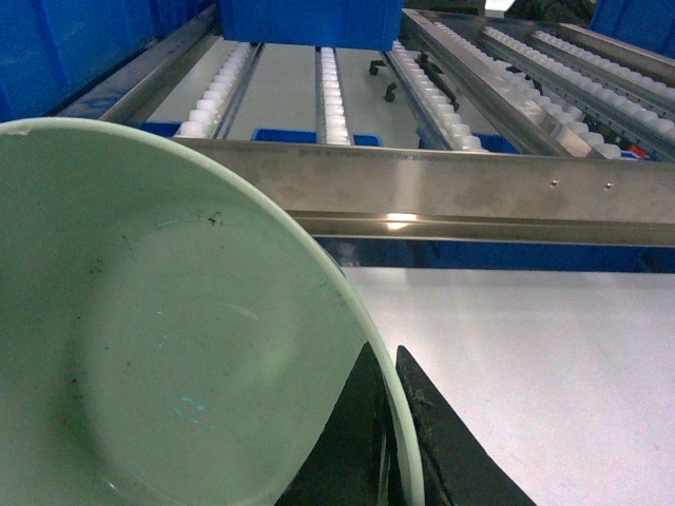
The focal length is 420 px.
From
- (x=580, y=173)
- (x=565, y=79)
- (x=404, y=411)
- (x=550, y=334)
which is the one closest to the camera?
(x=404, y=411)

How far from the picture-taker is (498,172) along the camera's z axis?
0.402 m

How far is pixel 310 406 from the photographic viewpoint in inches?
4.20

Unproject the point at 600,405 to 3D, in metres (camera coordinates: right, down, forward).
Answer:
(0.260, 0.148, 0.429)

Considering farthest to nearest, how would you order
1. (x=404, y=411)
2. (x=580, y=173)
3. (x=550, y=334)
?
(x=550, y=334), (x=580, y=173), (x=404, y=411)

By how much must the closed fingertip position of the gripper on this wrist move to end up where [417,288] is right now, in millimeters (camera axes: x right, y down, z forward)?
(76, 10, 410)

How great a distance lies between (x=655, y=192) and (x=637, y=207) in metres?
0.021

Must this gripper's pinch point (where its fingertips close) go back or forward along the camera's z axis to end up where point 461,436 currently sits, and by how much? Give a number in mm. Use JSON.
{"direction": "back", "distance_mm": 32}

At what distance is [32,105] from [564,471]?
59.0 centimetres

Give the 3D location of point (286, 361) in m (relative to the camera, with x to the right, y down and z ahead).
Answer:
(-0.016, 0.026, 0.109)

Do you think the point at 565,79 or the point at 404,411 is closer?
the point at 404,411

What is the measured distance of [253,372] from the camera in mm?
113

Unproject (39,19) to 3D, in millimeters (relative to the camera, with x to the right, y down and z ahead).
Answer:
(-283, -222, 384)

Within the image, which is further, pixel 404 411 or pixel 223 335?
pixel 223 335

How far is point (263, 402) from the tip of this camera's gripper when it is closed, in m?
0.037

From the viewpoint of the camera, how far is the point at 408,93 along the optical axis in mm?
678

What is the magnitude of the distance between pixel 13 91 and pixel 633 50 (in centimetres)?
118.4

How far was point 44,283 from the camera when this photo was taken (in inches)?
4.27

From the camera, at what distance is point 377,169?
38.8 centimetres

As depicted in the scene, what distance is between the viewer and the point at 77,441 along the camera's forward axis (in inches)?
4.55

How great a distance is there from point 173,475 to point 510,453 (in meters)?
0.356

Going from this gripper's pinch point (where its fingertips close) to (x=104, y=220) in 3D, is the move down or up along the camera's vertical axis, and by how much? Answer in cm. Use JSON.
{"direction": "up", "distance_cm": 3.3}

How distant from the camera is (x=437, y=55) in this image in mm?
822

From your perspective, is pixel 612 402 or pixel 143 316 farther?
pixel 612 402

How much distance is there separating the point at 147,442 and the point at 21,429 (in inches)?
1.21

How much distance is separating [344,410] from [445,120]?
0.538m

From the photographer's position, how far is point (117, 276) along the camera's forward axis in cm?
11.3
